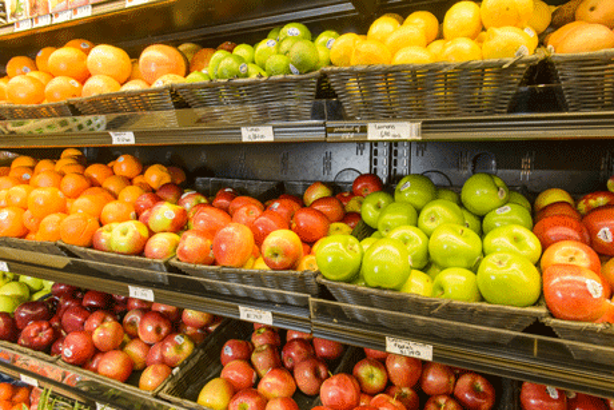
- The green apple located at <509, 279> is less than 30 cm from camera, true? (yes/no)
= no
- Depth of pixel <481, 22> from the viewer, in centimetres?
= 65.3
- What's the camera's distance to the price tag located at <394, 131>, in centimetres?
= 60.7
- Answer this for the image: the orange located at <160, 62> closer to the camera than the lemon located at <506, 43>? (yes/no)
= no
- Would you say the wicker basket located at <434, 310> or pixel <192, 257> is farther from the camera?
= pixel <192, 257>
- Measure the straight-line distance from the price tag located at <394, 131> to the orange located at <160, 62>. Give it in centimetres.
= 52.9
